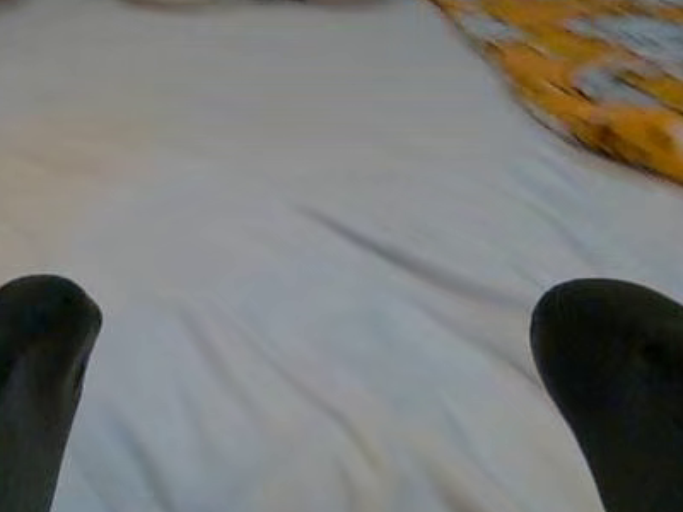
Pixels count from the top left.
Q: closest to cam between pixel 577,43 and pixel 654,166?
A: pixel 654,166
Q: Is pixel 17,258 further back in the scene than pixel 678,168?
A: No.
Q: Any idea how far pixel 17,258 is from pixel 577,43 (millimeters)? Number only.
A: 761
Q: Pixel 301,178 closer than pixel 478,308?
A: No.
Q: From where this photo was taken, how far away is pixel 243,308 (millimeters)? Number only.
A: 402
